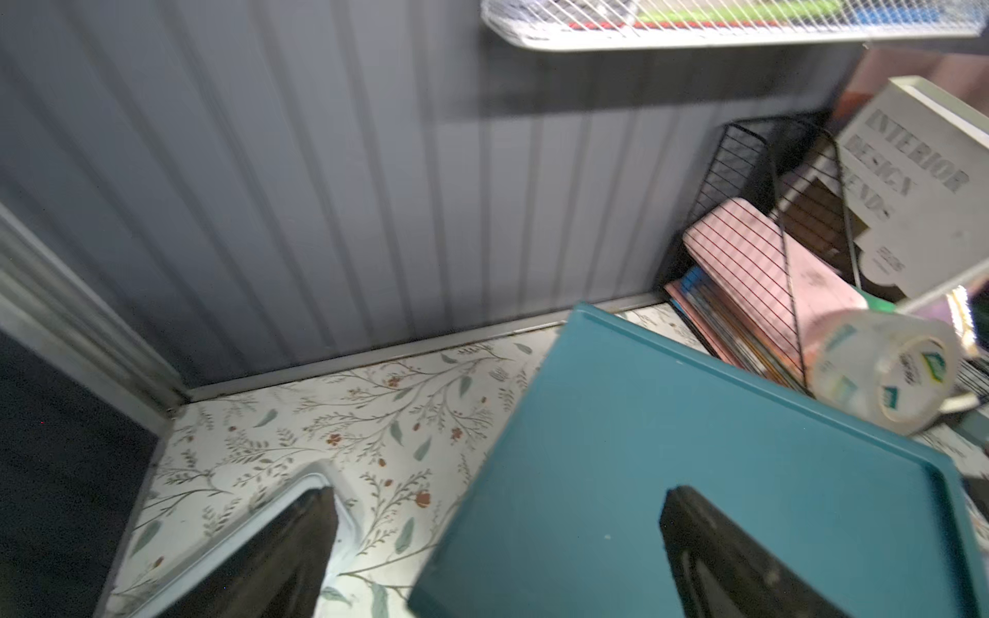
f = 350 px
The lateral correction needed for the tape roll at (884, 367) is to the right.
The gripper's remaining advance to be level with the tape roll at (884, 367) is 192 mm.
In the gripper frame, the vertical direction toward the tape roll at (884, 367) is down.
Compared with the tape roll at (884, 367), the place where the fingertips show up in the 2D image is lower.
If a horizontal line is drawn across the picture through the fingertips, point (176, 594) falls below it.
